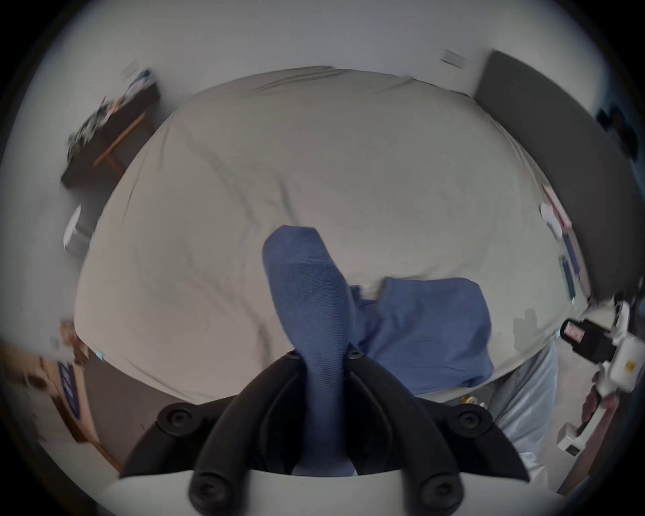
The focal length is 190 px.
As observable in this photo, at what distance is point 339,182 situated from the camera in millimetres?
366

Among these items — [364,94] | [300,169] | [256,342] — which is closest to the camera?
[256,342]

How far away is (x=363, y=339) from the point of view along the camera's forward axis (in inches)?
9.37

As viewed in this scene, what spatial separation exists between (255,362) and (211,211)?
309mm

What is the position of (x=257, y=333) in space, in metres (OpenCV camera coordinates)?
(-0.098, 0.112, 0.260)

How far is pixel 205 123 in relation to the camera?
556 mm

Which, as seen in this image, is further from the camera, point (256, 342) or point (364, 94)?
point (364, 94)

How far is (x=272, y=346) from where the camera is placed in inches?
9.89

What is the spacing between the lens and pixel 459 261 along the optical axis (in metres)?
0.288

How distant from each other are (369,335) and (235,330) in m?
0.200

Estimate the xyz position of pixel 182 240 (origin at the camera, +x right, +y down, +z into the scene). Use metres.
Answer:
(-0.296, -0.040, 0.333)

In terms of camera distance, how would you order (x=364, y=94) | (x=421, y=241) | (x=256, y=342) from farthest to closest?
1. (x=364, y=94)
2. (x=421, y=241)
3. (x=256, y=342)

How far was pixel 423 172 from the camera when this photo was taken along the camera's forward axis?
0.377 m

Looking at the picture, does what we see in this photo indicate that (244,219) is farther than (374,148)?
No

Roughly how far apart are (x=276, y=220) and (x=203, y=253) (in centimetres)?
15.6

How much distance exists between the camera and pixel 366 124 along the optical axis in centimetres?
46.5

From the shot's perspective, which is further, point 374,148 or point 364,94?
point 364,94

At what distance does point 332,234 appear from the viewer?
12.53 inches

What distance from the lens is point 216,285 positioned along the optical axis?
29.2 cm

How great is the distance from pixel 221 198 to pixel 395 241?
363mm

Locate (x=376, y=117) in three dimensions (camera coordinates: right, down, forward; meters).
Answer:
(0.172, -0.454, 0.487)

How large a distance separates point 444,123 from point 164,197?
96.0 centimetres

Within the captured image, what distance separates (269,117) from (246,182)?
329mm
